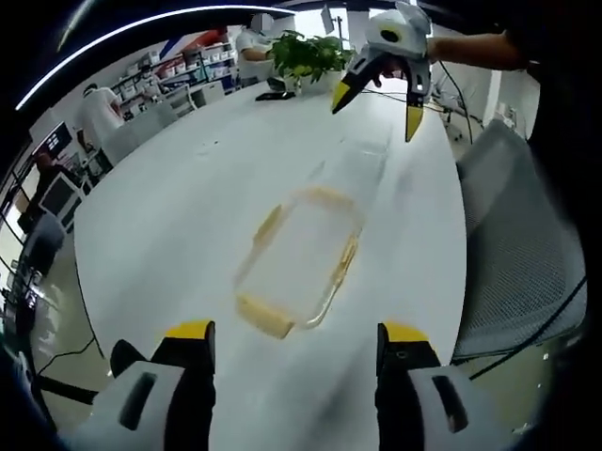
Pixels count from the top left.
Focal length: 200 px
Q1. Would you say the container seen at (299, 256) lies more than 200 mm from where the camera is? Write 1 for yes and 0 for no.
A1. 1

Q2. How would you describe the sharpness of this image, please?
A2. Rather soft and slightly blurry.

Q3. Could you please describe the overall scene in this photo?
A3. A white table in a busy indoor workspace holds a clear rectangular item with yellowish clips along its edges. A gripper with black and yellow tips is held over the far part of the table, near a leafy green plant. Shelves, chairs and a few people can be seen in the background.

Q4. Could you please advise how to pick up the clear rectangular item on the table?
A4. Grip it gently by its opposite edges and lift it slowly, keeping it level.

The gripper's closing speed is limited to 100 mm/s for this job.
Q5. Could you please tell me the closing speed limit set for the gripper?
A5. The gripper's closing speed is limited to 100 mm/s.

